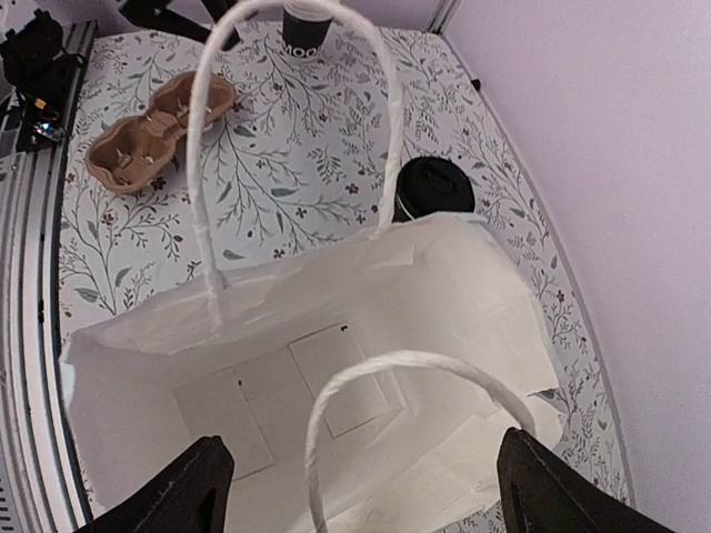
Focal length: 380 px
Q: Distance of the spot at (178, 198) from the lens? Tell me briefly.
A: The spot at (178, 198) is at a depth of 41.7cm.
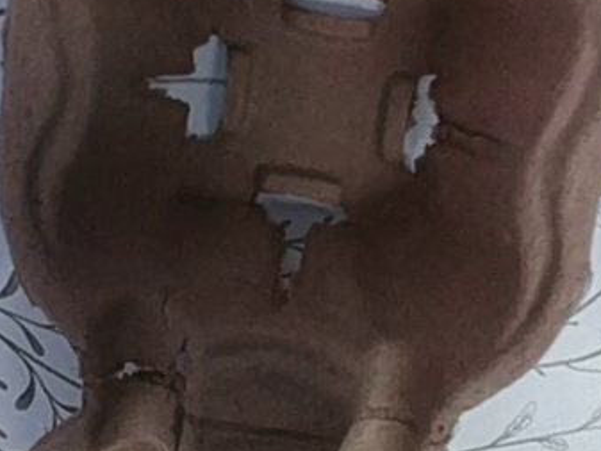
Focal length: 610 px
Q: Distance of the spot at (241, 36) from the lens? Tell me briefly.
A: The spot at (241, 36) is at a depth of 12.8cm.
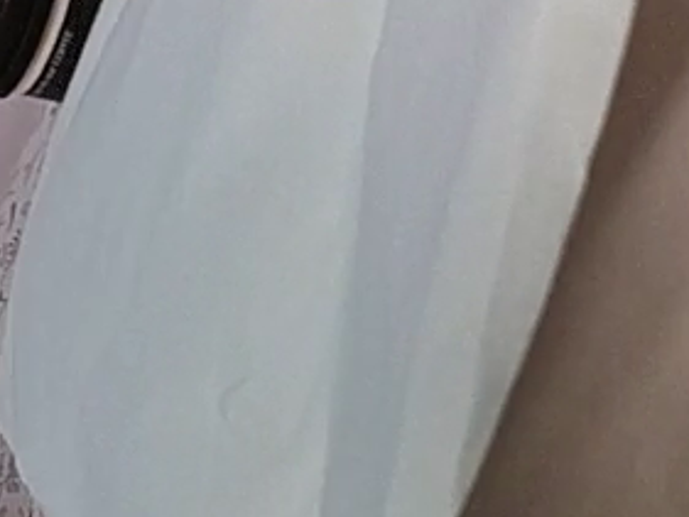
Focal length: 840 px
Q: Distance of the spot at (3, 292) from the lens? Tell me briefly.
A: The spot at (3, 292) is at a depth of 66.3cm.
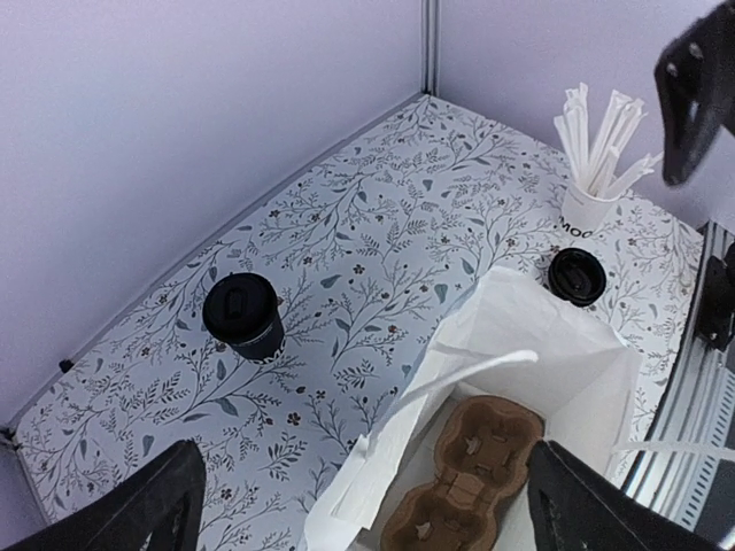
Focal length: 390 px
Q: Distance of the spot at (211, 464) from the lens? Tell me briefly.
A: The spot at (211, 464) is at a depth of 41.8cm.
